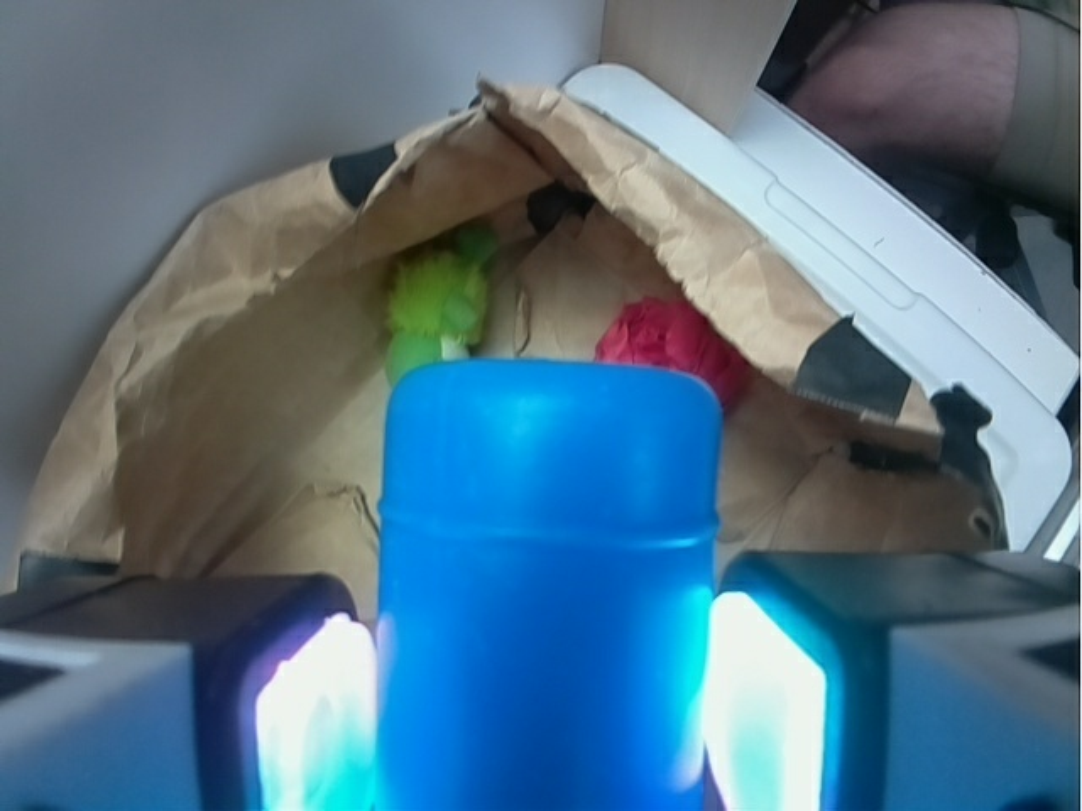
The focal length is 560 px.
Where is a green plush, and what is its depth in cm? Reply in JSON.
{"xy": [437, 303], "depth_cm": 21.3}
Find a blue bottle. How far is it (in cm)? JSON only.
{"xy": [550, 516], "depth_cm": 5.9}
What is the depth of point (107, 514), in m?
0.142
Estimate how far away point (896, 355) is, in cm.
23.7
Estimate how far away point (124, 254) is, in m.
0.151
